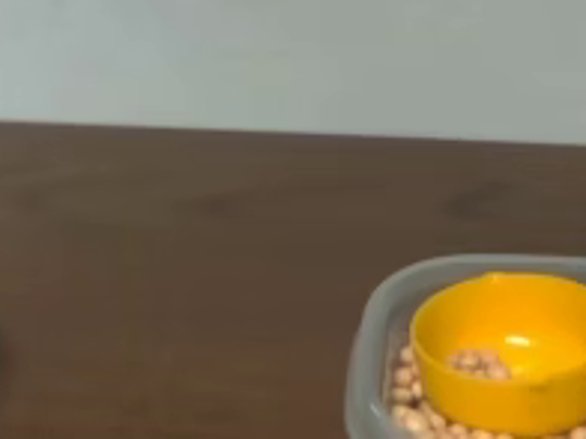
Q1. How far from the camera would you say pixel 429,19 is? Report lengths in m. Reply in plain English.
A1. The camera sees pixel 429,19 at a depth of 0.577 m.

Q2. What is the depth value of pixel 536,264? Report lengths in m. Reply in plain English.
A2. The depth at pixel 536,264 is 0.331 m.

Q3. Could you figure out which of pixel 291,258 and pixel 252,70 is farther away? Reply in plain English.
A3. Of pixel 291,258 and pixel 252,70, the one sitting further away is pixel 252,70.

